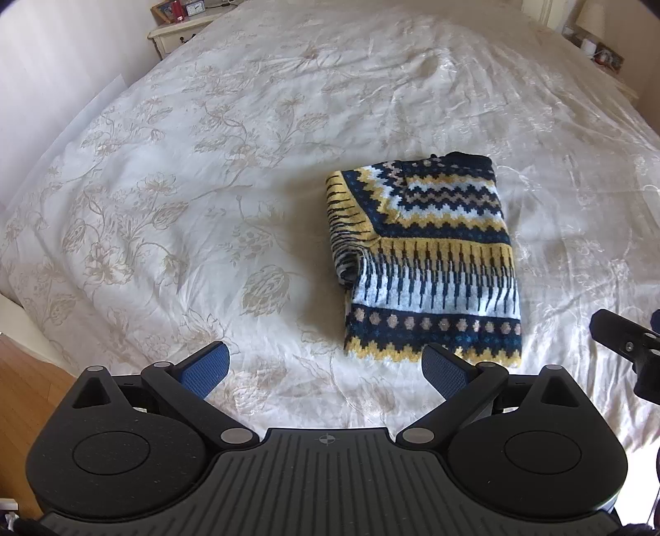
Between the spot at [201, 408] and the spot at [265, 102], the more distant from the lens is the spot at [265, 102].
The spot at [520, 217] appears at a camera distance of 0.350 m.
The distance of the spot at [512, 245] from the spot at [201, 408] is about 0.378 m.
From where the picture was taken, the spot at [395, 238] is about 0.321 m away.
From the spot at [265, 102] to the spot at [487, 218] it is 0.432 m.
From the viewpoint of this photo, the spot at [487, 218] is 0.321 m away.
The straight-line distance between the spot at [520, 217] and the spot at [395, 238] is 0.196 m.
